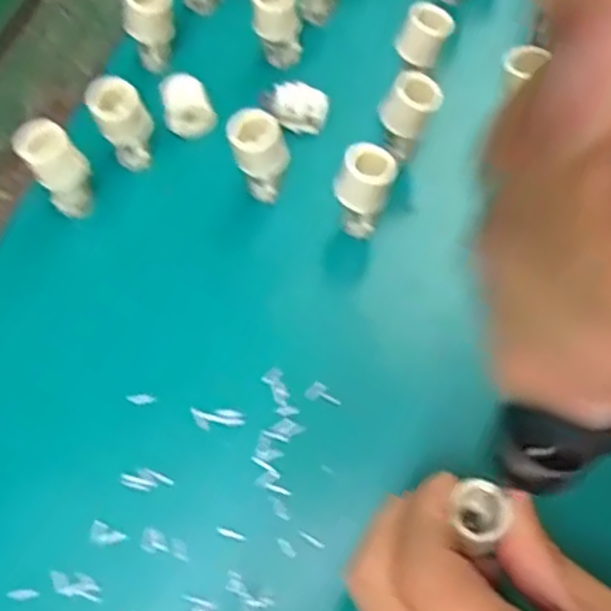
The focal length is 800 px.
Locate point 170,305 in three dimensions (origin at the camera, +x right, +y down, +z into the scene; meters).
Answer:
(-0.055, 0.000, 0.328)

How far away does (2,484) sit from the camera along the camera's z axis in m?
0.29

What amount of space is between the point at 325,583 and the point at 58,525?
95mm

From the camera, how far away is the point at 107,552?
27.8cm

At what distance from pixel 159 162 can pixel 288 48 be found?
0.08 meters

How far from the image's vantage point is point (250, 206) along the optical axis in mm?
350

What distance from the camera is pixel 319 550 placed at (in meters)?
0.28

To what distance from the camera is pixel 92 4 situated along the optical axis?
400 mm

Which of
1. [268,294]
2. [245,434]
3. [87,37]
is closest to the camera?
[245,434]

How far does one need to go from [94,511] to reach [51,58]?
218 mm

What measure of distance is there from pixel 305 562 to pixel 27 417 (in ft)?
0.38

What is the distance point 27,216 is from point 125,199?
0.04 meters

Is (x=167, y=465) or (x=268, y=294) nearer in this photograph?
(x=167, y=465)

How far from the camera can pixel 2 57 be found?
383mm

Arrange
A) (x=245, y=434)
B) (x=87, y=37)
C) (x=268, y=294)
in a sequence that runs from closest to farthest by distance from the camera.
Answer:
(x=245, y=434) → (x=268, y=294) → (x=87, y=37)

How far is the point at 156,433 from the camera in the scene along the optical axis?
0.30 meters

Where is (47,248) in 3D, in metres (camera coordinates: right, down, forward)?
(-0.107, -0.023, 0.334)

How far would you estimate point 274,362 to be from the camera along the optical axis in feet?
1.03

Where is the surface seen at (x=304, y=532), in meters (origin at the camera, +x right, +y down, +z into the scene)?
(0.000, 0.080, 0.282)

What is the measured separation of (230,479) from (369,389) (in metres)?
0.06

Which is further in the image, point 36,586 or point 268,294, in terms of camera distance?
point 268,294

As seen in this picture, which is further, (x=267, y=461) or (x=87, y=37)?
(x=87, y=37)

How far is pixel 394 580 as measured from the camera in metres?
0.23
